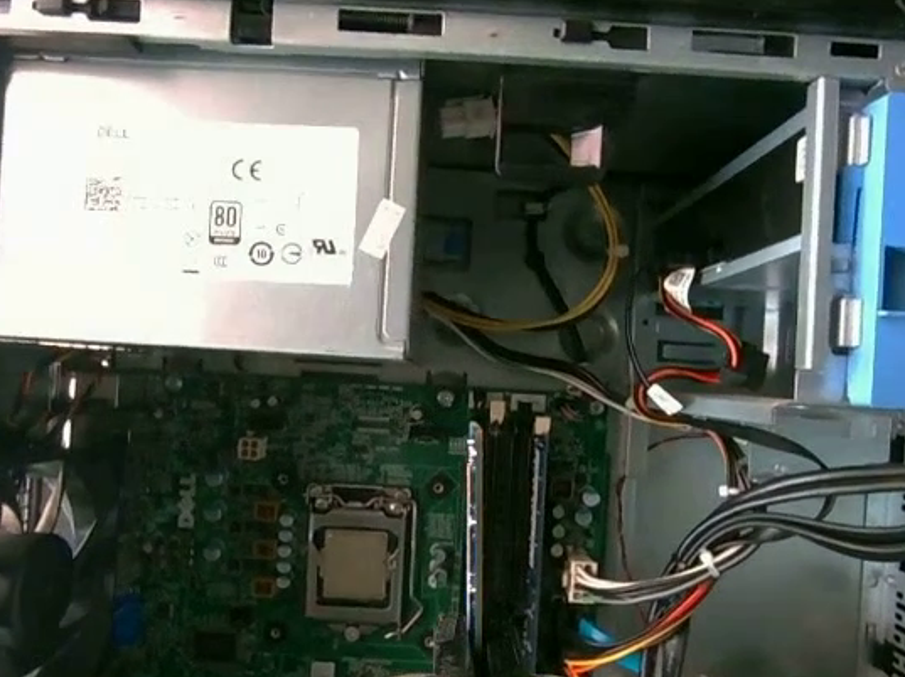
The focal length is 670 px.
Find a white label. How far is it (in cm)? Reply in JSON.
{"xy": [219, 206], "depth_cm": 18.1}
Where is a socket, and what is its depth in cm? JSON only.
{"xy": [356, 568], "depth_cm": 31.7}
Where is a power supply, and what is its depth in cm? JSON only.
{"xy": [167, 196], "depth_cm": 18.1}
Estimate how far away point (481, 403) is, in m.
0.317
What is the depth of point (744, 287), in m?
0.261
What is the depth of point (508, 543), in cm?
30.8
